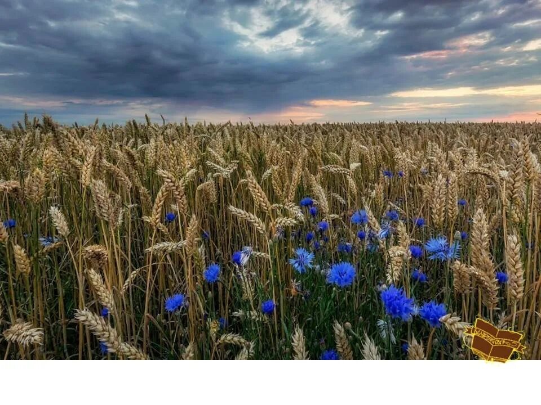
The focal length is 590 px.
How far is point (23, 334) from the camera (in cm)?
63.0
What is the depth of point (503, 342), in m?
0.64
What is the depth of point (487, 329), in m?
0.64
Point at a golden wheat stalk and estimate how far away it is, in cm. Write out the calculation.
Pixel: (107, 334)
Edge pixels: (76, 310), (142, 359)
Apparent span = sqrt((142 - 76)^2 + (359 - 310)^2) = 82 px
Physical span: about 8.7 cm
Distance from the camera = focal length * physical span / apparent span = 590 * 8.7 / 82 = 62.6 cm
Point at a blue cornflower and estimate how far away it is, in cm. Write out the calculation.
Pixel: (397, 303)
Edge pixels: (385, 289), (410, 317)
Apparent span = sqrt((410 - 385)^2 + (317 - 289)^2) = 38 px
Physical span: about 4.2 cm
Distance from the camera = focal length * physical span / apparent span = 590 * 4.2 / 38 = 65.2 cm
